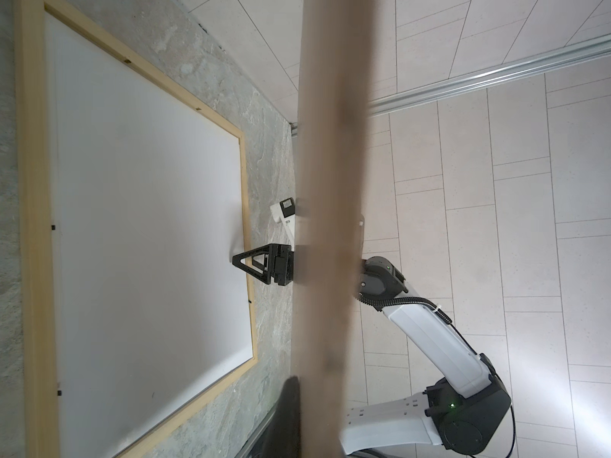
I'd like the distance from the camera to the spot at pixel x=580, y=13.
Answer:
approximately 53.7 cm
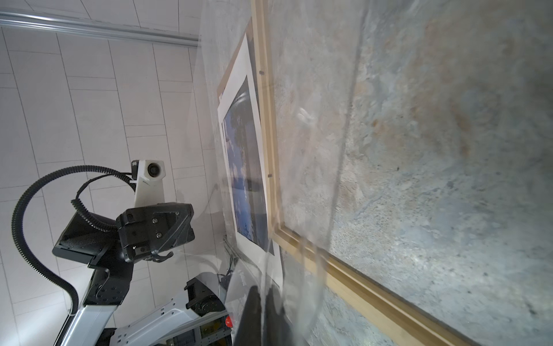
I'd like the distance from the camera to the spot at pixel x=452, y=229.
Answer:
approximately 11.1 cm
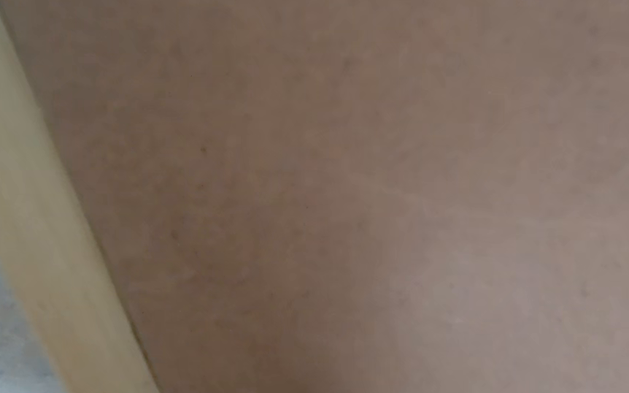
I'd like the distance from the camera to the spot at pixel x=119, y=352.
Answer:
approximately 8.2 cm
